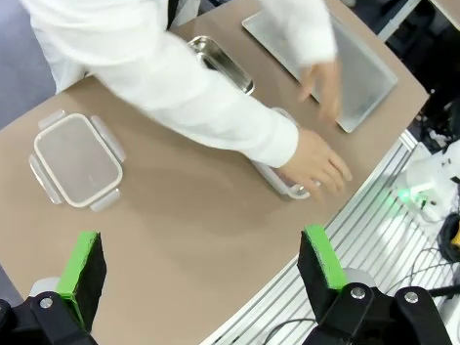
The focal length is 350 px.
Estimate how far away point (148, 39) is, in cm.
46.9
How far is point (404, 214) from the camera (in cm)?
94.0
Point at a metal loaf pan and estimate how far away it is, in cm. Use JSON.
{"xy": [209, 53], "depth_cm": 83.5}
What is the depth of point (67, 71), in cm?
74.4
